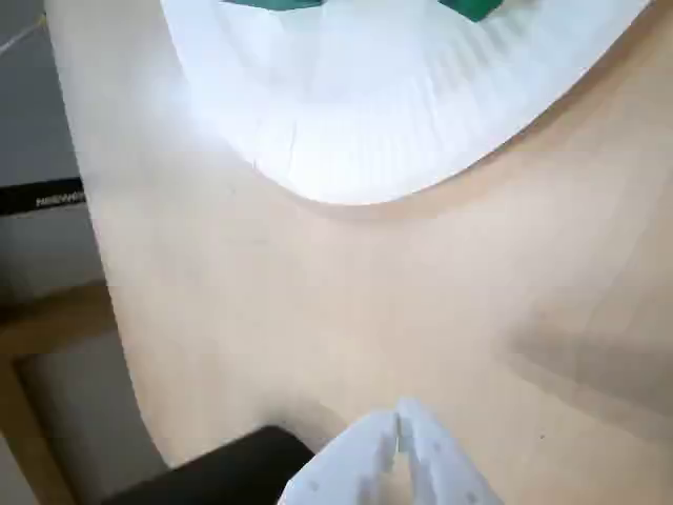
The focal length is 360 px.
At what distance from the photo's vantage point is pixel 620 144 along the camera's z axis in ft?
0.228

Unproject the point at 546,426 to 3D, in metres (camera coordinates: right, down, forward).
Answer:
(0.061, 0.038, 0.094)

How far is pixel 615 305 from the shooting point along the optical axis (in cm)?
7.7

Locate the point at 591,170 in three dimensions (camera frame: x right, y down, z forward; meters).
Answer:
(0.057, -0.021, 0.073)

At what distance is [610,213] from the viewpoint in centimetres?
7.3

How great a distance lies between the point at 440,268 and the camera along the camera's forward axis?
0.099 m

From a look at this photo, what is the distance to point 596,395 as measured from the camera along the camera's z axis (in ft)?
0.278

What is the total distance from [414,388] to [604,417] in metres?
0.047

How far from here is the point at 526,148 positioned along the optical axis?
0.080 meters

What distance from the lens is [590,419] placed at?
0.087 m

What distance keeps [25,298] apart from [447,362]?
743 mm

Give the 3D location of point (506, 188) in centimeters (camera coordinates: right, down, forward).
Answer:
(4.6, -2.0, 8.4)

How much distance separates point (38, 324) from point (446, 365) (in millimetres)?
756

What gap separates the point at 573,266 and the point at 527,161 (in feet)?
0.082

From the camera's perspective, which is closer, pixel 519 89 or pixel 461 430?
pixel 519 89

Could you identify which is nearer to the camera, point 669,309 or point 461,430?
point 669,309

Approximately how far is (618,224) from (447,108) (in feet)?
0.146

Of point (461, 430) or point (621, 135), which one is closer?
point (621, 135)

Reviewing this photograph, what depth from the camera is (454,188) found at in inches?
3.61

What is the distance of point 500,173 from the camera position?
3.32 inches

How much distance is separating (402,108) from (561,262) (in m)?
0.054
